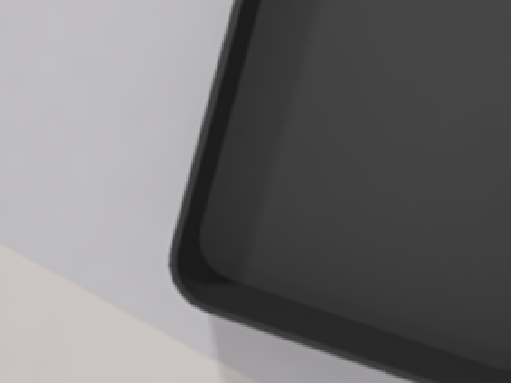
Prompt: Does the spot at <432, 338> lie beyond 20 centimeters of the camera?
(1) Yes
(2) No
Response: 1

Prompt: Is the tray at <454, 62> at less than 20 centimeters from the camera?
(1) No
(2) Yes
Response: 1

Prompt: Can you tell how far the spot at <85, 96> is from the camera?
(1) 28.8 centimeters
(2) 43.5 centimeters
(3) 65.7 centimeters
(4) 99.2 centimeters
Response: 2

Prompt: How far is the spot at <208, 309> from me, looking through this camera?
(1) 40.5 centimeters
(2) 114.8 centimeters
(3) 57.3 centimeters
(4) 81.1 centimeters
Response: 1

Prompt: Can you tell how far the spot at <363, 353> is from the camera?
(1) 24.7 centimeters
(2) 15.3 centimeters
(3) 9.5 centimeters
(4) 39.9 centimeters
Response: 4

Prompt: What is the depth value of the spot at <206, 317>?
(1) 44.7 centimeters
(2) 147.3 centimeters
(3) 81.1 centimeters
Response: 1

